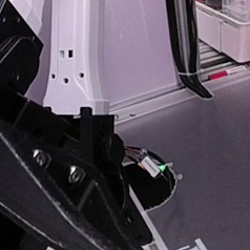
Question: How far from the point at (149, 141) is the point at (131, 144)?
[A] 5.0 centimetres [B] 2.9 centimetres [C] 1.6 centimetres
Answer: B

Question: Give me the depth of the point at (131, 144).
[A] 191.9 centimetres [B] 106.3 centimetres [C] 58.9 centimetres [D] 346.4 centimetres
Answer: C

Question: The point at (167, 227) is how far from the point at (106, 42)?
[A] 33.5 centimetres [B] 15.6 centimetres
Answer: A

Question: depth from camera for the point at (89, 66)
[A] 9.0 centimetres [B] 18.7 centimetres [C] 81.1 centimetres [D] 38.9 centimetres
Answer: D

